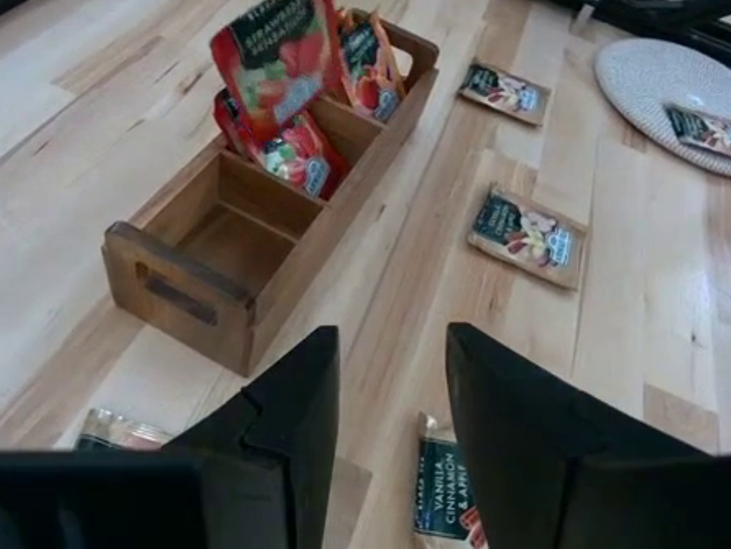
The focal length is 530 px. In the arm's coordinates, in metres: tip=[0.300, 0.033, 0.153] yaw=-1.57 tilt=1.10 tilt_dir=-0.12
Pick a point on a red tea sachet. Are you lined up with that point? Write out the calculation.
Red tea sachet: pixel (276, 56)
Going straight down, the gripper lands at: (287, 546)
Offset right in the picture: about -0.037 m
Offset up in the picture: about 0.170 m
Picture right, in the arm's axes = (cos(yaw), sin(yaw)) = (cos(-1.57), sin(-1.57)) = (0.001, -1.000)
Picture up, in the arm's axes = (-sin(yaw), cos(yaw)) = (1.000, 0.001)
Move = offset right * picture right + offset up * picture up = -0.037 * (0.001, -1.000) + 0.170 * (1.000, 0.001) = (0.170, 0.037) m
New position = tip + move = (0.300, 0.033) + (0.170, 0.037) = (0.470, 0.070) m
Length of the move = sqrt(0.170^2 + 0.037^2) = 0.174 m
Lined up (within 0.02 m)? 0.174 >= 0.02, so no
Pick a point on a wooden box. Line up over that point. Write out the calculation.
Wooden box: pixel (222, 247)
Going straight down, the gripper lands at: (287, 546)
Offset right in the picture: about -0.050 m
Offset up in the picture: about 0.143 m
Picture right, in the arm's axes = (cos(yaw), sin(yaw)) = (cos(-1.57), sin(-1.57)) = (0.001, -1.000)
Picture up, in the arm's axes = (-sin(yaw), cos(yaw)) = (1.000, 0.001)
Move = offset right * picture right + offset up * picture up = -0.050 * (0.001, -1.000) + 0.143 * (1.000, 0.001) = (0.143, 0.050) m
New position = tip + move = (0.300, 0.033) + (0.143, 0.050) = (0.443, 0.083) m
Length of the move = sqrt(0.143^2 + 0.050^2) = 0.151 m
Lined up before the move (within 0.02 m)? 0.151 >= 0.02, so no
